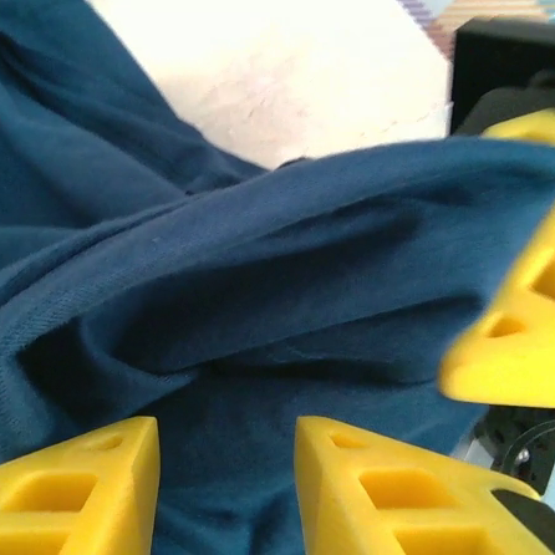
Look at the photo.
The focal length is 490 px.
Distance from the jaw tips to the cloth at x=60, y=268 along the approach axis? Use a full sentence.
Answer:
The cloth at x=60, y=268 lies ahead of the gripper tips, along the gripper axis, by 1.4 cm.
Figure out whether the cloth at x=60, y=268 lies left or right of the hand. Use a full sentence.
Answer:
In this image, the cloth at x=60, y=268 sits on the gripper's left.
